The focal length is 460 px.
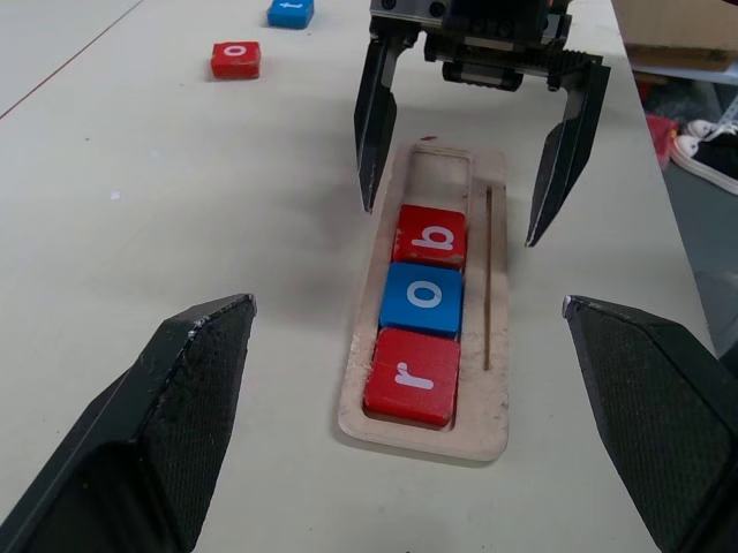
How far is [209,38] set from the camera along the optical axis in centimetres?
33.8

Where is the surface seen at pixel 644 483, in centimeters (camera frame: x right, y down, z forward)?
(4.6, 3.4, 7.5)

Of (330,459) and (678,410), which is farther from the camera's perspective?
(330,459)

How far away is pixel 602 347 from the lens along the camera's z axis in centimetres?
8.6

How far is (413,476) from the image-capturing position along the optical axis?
144mm

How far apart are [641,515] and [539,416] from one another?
0.080 metres

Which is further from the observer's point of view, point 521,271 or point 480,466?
point 521,271

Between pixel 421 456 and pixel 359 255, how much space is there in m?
0.092

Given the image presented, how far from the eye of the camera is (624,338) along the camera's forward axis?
3.14 inches

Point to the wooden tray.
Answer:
[495,396]

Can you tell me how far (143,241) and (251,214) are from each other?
51 mm

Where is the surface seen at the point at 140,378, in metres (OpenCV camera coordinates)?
(-0.033, 0.014, 0.065)

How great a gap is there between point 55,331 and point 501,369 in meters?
0.172

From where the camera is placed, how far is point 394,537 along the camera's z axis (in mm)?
133

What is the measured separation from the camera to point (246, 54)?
0.300 metres

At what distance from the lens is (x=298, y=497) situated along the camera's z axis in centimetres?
14.1

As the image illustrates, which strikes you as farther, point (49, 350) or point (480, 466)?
point (49, 350)

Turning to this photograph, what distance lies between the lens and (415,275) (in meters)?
0.184
